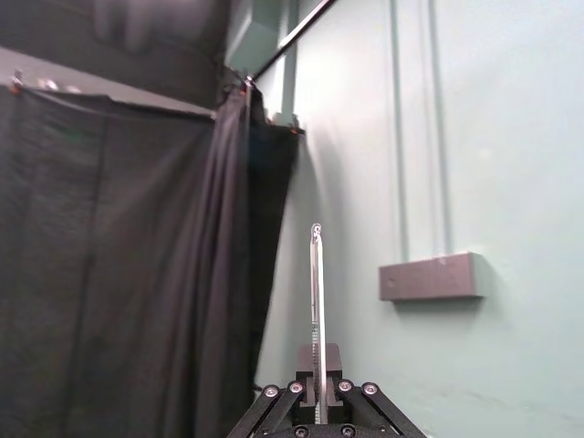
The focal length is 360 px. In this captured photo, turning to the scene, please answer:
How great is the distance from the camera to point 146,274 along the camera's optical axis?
1.21 meters

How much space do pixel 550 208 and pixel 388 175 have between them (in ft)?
1.44

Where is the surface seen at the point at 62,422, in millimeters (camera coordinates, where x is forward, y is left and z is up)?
(1051, 688, -583)

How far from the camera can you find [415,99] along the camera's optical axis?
3.146ft

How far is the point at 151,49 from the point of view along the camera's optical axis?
2.98 meters

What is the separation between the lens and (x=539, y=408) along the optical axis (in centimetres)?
59.3

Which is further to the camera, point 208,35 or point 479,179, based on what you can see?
point 208,35

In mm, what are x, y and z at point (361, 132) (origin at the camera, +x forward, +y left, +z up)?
(1147, -211, 294)

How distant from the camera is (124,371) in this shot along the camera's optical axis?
44.37 inches

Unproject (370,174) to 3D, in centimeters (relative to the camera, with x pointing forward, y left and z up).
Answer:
(108.1, -22.4, 15.1)

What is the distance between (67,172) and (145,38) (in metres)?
2.22

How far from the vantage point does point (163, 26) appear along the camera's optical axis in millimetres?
2943

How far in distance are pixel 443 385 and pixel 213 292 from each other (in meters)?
0.62

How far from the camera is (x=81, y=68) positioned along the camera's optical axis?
269.6cm

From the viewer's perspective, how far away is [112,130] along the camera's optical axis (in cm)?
128.1

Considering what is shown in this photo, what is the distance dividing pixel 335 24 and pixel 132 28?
219.0cm

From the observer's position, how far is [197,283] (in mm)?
1123

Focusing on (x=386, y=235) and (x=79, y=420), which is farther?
(x=79, y=420)

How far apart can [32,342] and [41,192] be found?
47.1 centimetres

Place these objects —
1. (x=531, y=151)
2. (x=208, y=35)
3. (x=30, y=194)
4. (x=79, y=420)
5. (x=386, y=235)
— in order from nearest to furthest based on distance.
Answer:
1. (x=531, y=151)
2. (x=386, y=235)
3. (x=79, y=420)
4. (x=30, y=194)
5. (x=208, y=35)

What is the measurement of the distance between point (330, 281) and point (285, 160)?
565mm

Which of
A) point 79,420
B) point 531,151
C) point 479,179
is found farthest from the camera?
point 79,420
